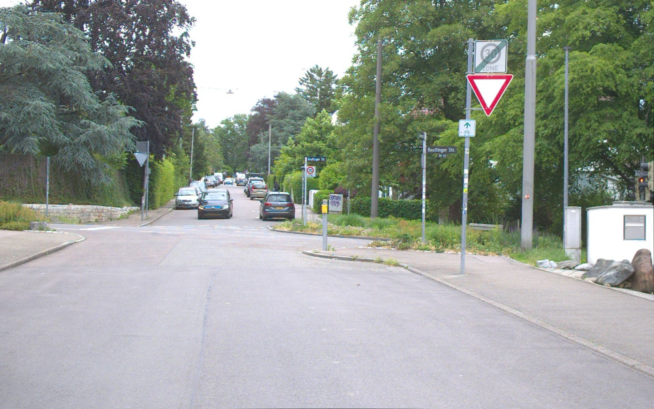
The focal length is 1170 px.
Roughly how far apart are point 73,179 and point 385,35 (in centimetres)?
1698

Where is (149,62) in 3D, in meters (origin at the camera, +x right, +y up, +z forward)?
(-11.21, 8.74, 74.40)

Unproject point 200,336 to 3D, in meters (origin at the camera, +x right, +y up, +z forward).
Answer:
(-1.25, -1.37, 11.76)

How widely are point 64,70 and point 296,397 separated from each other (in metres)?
48.7

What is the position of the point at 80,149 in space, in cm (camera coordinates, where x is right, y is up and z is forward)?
(-1167, 240, 5579)

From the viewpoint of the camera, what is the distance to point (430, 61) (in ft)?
188

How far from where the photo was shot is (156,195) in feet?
257

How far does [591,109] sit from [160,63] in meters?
38.8

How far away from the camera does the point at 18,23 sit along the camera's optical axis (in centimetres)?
5383

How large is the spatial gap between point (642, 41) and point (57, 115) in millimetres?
26168

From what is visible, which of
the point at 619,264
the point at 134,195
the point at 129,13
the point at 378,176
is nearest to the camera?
the point at 619,264

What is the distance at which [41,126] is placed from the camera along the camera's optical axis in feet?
174

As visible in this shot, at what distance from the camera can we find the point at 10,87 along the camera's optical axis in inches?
2079

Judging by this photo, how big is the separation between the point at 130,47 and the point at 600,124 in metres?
37.5

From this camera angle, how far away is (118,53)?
71614mm

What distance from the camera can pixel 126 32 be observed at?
235 ft

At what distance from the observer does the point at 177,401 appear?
327 inches

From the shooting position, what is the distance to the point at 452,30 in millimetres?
55017

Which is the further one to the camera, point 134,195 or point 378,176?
point 134,195

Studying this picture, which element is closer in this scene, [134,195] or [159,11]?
[159,11]

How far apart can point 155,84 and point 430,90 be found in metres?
21.9

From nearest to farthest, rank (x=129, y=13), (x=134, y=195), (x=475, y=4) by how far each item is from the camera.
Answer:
(x=475, y=4) → (x=129, y=13) → (x=134, y=195)

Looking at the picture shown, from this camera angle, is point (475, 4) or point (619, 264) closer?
point (619, 264)
